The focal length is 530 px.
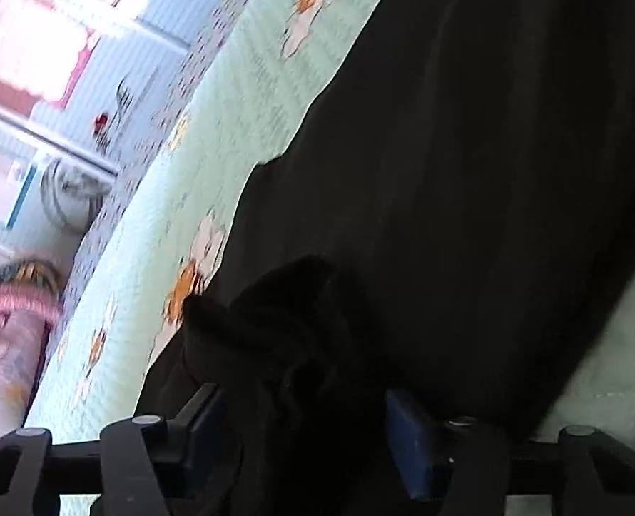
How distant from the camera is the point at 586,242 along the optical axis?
10.5cm

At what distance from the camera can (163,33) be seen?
2265 millimetres

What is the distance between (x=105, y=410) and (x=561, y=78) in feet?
1.740

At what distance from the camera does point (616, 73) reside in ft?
0.359

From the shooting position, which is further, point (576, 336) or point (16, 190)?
point (16, 190)

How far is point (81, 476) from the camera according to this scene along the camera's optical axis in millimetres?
79

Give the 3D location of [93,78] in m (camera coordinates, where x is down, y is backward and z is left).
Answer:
(-0.863, -2.297, 1.065)

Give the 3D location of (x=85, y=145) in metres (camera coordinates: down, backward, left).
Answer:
(-0.573, -2.468, 1.160)

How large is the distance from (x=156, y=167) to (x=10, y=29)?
6.166ft

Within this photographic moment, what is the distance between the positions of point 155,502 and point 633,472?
0.072 meters

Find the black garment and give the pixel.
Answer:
(521,105)

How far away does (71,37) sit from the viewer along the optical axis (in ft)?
7.098

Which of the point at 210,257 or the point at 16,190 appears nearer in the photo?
the point at 210,257

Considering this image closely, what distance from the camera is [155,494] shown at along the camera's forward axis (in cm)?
6.7

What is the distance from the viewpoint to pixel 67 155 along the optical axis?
2469 mm

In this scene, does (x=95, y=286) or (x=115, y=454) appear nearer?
(x=115, y=454)

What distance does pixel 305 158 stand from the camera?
275mm

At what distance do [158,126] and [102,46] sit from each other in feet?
4.387
